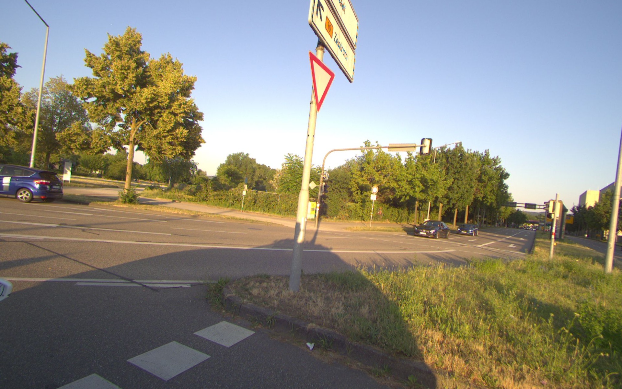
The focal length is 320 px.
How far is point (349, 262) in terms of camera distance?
362 inches

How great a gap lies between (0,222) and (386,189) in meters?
32.7

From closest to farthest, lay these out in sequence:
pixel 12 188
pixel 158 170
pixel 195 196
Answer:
pixel 12 188, pixel 195 196, pixel 158 170

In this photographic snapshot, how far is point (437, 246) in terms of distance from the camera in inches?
729

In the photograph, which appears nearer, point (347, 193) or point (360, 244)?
point (360, 244)

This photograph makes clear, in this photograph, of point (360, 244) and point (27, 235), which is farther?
point (360, 244)

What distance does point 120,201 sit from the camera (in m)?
19.9

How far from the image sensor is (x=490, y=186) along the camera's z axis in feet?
178

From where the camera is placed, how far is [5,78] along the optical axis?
19424mm

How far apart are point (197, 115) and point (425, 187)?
943 inches

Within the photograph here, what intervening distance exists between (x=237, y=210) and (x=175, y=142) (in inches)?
273

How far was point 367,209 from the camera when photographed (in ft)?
114

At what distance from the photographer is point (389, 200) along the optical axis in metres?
41.2

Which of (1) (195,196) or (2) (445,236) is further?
(1) (195,196)

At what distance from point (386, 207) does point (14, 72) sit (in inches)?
1421

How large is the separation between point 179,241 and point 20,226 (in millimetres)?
3977

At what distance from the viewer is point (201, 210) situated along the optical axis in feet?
77.2

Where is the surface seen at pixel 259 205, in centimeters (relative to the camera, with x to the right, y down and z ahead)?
(-499, 19, 3021)

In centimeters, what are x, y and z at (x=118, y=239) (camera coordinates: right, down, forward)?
(-508, 92, 839)

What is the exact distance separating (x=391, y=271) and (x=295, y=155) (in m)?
25.5

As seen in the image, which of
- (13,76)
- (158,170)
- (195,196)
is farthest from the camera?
(158,170)

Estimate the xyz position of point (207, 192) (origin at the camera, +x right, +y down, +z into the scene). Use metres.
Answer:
(-11.26, -1.08, 34.21)

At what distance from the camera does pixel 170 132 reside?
19.0 metres
